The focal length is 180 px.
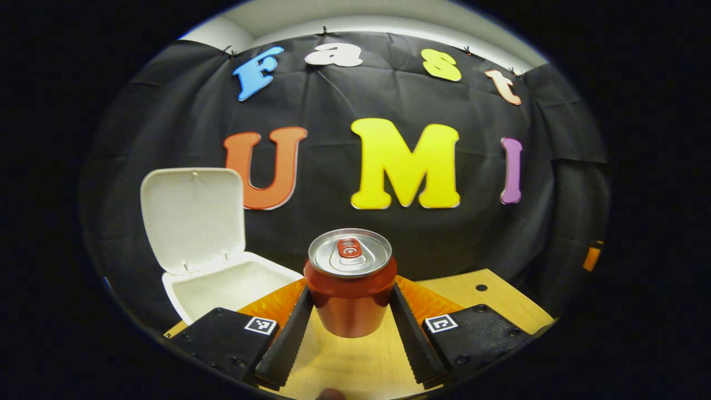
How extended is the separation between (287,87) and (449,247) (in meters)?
0.863

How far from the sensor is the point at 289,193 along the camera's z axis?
0.507m

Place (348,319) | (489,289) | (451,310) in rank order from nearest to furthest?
(451,310) → (348,319) → (489,289)

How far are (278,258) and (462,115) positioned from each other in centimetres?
85.6

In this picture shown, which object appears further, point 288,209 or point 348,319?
point 288,209

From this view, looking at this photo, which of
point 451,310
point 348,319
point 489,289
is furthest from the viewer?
point 489,289

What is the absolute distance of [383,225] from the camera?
1.689ft

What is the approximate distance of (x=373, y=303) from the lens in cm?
9.6

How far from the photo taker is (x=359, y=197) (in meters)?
0.503

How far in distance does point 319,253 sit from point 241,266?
264 millimetres

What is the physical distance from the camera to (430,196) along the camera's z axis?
0.498 metres

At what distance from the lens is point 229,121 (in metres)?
0.489

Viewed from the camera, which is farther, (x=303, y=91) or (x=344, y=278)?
(x=303, y=91)

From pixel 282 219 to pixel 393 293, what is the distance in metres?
0.478

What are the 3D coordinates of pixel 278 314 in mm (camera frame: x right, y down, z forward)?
(-43, 71, 76)

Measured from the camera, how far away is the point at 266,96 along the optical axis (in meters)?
0.481

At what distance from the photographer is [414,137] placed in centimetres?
49.2

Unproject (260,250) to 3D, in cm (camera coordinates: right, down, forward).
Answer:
(-32.3, 17.6, 52.7)

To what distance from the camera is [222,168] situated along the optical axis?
50.2cm

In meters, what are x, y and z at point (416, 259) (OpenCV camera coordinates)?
(0.205, 0.202, 0.538)

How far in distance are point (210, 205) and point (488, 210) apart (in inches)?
29.79

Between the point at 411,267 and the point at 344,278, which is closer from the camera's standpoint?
the point at 344,278

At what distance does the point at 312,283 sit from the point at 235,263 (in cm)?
25.9
